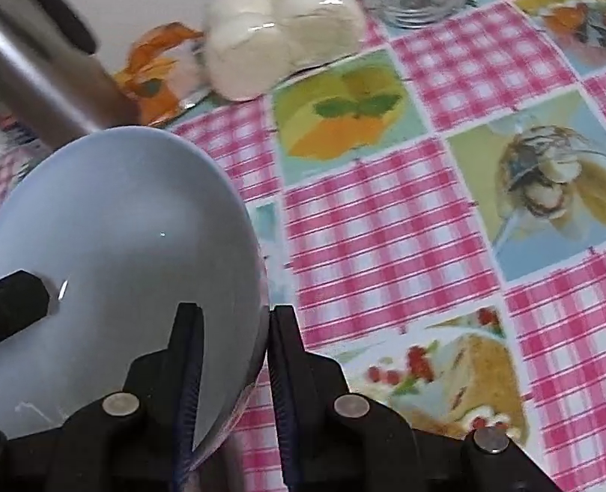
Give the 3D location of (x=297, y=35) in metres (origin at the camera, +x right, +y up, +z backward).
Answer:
(0.000, 0.174, -0.355)

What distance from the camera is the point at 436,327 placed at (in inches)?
9.94

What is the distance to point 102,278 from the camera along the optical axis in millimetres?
154

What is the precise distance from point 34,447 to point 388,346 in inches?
8.50

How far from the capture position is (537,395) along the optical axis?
8.39 inches

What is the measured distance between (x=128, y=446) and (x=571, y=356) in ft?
0.75

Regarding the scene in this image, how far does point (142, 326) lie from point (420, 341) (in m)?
0.16

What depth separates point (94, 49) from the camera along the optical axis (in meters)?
0.34

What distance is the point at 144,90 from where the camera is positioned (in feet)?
1.36

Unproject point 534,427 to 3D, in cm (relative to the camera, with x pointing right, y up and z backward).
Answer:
(12.3, -9.6, -20.6)

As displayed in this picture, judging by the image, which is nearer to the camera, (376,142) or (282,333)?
(282,333)

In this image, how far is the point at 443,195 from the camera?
0.949 ft

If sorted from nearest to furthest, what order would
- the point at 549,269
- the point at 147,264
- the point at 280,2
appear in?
1. the point at 147,264
2. the point at 549,269
3. the point at 280,2

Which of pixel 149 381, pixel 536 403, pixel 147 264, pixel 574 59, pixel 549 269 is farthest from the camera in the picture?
pixel 574 59

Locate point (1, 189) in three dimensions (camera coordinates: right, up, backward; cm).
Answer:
(-40.1, 6.8, -51.7)

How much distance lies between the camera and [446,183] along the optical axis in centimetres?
29.3

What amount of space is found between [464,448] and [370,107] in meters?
0.30

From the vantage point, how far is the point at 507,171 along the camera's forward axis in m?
0.28

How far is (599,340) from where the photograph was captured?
21.1cm

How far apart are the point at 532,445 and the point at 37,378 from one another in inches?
9.00

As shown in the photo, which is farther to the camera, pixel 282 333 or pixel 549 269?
pixel 549 269

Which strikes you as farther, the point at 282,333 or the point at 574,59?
the point at 574,59

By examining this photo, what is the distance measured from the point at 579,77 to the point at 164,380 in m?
0.34
